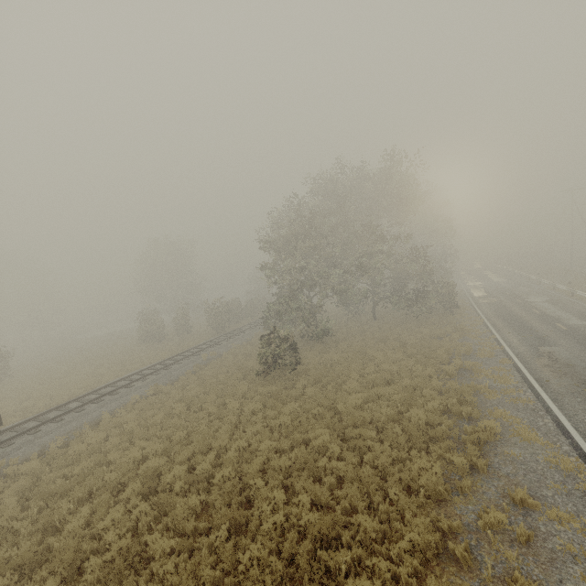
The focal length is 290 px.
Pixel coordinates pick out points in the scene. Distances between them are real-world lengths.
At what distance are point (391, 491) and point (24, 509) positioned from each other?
1199 centimetres

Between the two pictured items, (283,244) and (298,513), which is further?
(283,244)

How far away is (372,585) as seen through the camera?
5.51 m

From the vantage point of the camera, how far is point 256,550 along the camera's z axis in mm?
6445

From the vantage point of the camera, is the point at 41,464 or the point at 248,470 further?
the point at 41,464

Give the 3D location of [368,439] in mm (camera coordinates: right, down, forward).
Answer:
(2685, 5191, 10414)

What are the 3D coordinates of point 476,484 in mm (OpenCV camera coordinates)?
(4883, 5102, 7793)

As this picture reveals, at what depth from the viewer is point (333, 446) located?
385 inches

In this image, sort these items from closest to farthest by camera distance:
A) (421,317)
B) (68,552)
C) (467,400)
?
(68,552) → (467,400) → (421,317)

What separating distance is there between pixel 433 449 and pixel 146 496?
932 centimetres

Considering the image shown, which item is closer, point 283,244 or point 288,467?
point 288,467

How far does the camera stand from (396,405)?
12711mm

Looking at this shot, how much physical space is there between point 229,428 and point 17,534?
6.63 metres

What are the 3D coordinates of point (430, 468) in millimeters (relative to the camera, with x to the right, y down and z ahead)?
(4156, 5288, 8836)

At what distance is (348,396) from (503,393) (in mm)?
6400

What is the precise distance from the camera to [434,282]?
2775cm

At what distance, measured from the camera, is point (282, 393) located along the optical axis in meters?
15.1

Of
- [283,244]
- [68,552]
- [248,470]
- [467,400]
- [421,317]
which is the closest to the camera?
[68,552]

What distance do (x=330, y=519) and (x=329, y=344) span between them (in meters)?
16.4

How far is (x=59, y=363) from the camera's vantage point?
30.9 meters

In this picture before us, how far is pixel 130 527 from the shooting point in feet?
26.7
